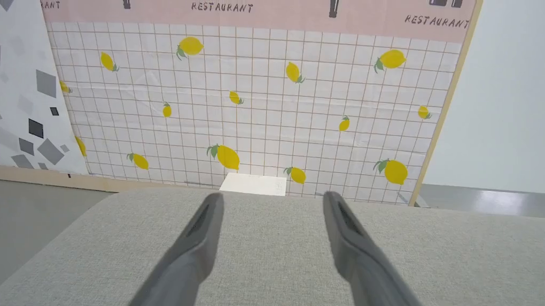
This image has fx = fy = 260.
Q: The lemon-print grid sheet: how wide? Roughly is fine.
A: ~46 cm
Q: Find the depth of the lemon-print grid sheet. Roughly is fine.
A: ~87 cm
Q: Quick question, how long is the lemon-print grid sheet? Roughly is fine.
A: ~124 cm
